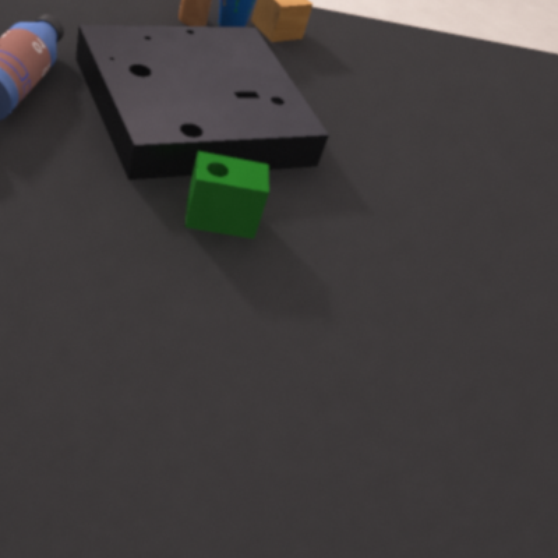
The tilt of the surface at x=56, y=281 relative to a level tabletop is 0°.
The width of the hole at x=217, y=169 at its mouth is 2.0 centimeters.
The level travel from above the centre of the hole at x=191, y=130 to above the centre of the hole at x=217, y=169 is 7.6 centimeters.
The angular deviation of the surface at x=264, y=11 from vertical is 0°.
